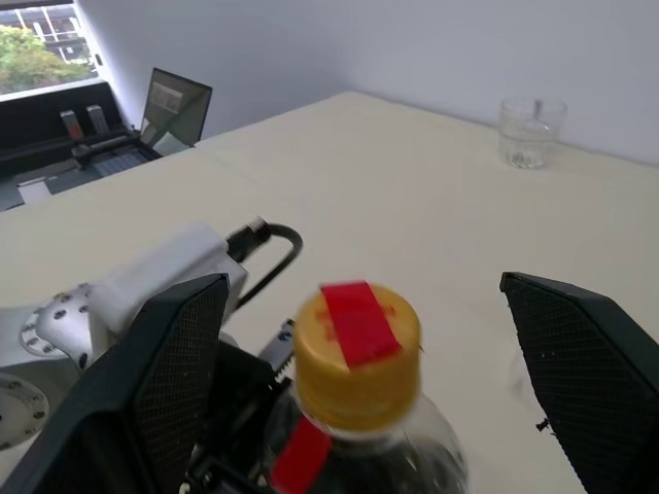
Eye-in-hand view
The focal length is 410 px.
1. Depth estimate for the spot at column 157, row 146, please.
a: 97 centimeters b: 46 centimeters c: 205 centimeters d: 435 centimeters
a
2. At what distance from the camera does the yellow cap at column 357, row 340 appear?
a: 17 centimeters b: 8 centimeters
b
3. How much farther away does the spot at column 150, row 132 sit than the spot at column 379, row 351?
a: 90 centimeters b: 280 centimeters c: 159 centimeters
a
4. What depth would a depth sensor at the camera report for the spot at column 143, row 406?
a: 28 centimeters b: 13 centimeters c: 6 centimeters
c
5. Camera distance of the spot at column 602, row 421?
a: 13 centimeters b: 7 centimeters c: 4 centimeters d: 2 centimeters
b
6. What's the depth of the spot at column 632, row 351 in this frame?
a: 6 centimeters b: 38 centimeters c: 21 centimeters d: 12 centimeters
a
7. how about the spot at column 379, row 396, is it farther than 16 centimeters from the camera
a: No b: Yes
a
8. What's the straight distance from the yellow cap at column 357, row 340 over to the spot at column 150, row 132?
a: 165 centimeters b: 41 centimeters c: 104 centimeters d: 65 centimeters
c
